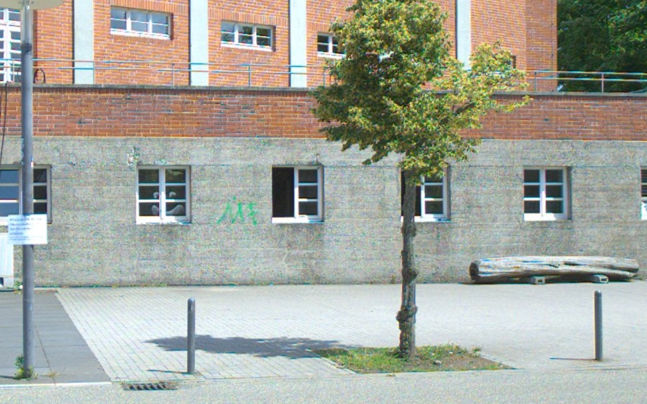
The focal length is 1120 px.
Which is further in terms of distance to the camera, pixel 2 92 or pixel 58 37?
pixel 58 37

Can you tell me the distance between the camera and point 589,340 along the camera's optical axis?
604 inches

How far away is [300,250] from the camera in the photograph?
24.5 metres

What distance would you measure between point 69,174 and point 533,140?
10.6 m

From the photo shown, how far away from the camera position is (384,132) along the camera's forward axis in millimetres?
13418

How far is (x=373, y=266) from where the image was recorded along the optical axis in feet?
81.8

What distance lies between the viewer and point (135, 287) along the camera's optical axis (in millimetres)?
23033

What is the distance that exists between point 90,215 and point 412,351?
449 inches

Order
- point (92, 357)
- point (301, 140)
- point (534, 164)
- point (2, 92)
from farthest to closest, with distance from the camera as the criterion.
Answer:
point (534, 164) → point (301, 140) → point (2, 92) → point (92, 357)

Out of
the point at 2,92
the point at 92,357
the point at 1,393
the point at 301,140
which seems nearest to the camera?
the point at 1,393

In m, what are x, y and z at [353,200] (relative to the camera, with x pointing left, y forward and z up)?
(-0.63, 24.76, 0.02)

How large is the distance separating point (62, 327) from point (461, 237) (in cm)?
1181

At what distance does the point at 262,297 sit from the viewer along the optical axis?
68.6 ft

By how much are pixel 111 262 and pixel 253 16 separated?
28.1 ft

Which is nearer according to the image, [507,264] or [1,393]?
[1,393]

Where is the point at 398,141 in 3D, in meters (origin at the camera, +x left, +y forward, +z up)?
(-0.87, 13.45, 0.69)

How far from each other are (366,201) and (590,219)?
5424 mm

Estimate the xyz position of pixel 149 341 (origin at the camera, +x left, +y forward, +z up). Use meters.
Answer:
(2.27, 14.49, -1.74)

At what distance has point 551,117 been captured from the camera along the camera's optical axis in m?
26.3

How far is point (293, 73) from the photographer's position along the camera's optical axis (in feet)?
81.5

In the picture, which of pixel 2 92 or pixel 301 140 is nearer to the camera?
pixel 2 92

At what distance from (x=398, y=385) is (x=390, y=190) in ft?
45.3

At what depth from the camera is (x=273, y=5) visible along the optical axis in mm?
29453
